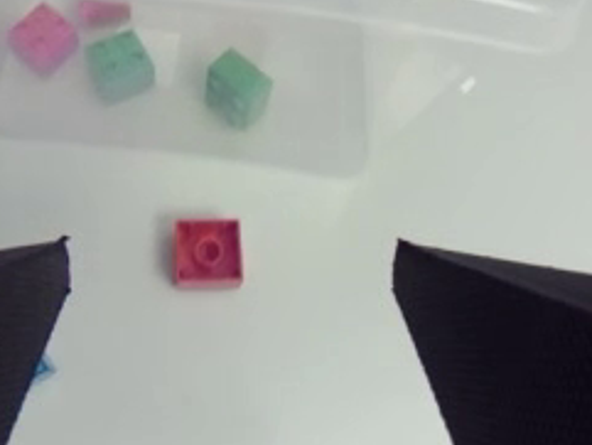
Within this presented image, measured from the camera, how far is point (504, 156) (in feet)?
1.132

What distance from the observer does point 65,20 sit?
0.594 feet

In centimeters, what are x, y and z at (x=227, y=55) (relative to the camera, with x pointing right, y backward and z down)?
(-2.5, -20.0, -6.2)

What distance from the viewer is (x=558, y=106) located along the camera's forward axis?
37.0 cm

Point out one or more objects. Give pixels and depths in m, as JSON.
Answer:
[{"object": "pink brick", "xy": [42, 40], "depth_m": 0.195}, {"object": "green brick", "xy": [239, 87], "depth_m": 0.225}, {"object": "small red brick", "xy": [205, 252], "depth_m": 0.274}, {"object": "mint brick", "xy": [121, 67], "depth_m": 0.214}]

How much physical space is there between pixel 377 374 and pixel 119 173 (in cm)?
17.5

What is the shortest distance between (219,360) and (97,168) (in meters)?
0.123

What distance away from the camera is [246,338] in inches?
10.99

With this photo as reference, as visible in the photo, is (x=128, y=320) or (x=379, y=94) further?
(x=128, y=320)

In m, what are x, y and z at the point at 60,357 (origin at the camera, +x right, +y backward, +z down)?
(-0.114, -0.256, 0.071)

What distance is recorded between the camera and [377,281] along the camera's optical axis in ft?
0.990

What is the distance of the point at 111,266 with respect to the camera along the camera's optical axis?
27.7 cm

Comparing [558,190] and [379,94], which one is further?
[558,190]

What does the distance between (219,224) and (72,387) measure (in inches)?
4.36

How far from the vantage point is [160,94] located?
235 millimetres

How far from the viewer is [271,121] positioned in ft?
0.843

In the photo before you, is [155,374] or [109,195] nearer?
[155,374]
